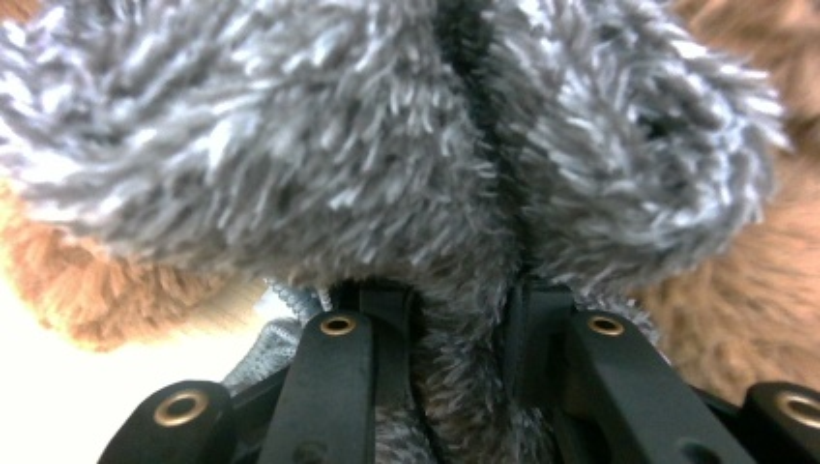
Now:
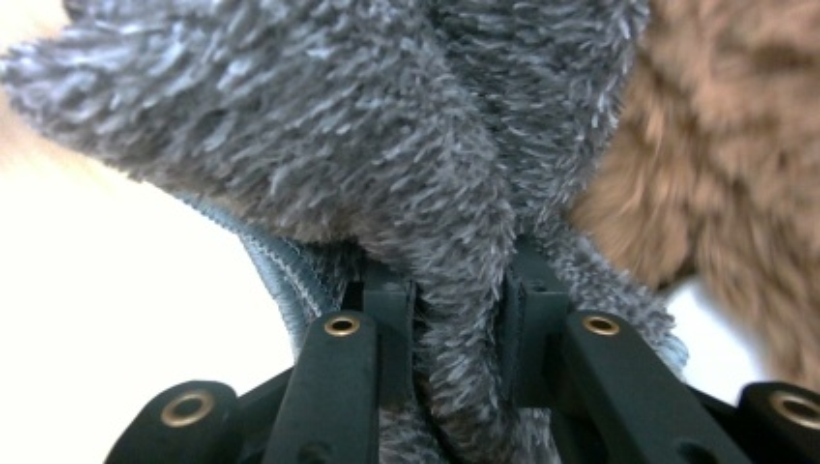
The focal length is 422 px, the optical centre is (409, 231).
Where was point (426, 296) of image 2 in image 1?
moved
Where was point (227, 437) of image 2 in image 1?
on the gripper
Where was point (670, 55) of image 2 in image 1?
out of view
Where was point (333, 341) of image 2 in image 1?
on the gripper
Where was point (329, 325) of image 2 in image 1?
on the gripper
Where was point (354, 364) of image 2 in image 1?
on the gripper
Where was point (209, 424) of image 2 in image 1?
on the gripper
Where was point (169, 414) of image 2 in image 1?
on the gripper
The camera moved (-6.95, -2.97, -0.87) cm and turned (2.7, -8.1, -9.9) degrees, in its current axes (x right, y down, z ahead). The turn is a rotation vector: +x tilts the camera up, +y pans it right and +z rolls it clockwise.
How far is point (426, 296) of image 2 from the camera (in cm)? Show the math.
Same point in image 1: it moved, so can't triangulate
Depth ≈ 8.1 cm
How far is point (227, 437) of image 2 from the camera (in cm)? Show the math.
Same point in image 1: it moves with the camera, so can't triangulate
Depth ≈ 5.5 cm
